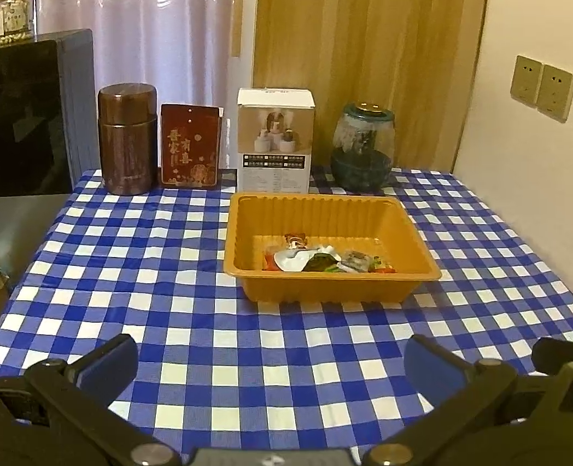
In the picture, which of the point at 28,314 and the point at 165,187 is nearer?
the point at 28,314

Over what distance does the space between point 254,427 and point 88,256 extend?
1.193 ft

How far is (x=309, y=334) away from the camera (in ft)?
1.587

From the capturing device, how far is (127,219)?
66.1 centimetres

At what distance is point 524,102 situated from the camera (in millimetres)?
686

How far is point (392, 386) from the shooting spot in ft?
1.374

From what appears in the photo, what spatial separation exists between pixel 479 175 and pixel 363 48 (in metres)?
0.387

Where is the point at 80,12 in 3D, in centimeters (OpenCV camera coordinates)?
(-81.8, -89.1, 131.5)

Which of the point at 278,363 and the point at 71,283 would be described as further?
the point at 71,283

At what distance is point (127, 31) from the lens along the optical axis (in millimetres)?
1400

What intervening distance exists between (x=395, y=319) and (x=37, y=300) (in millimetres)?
477

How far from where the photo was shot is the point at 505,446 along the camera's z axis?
0.183 feet

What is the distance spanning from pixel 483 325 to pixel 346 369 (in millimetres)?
219

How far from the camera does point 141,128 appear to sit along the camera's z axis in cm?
68.7

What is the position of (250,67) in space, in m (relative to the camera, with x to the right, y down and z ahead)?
(-0.074, -0.346, 0.802)

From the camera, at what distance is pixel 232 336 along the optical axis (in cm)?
47.0

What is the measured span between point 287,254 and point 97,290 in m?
0.265

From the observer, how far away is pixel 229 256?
499 mm

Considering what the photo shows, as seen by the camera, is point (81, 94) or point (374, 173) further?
point (81, 94)

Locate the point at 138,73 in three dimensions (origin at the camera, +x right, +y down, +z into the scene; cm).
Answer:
(-59.9, -65.5, 150.5)

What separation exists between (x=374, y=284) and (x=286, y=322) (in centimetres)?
12.1

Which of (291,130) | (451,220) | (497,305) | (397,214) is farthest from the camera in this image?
(451,220)

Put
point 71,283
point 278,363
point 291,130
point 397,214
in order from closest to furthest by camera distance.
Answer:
point 278,363, point 71,283, point 397,214, point 291,130
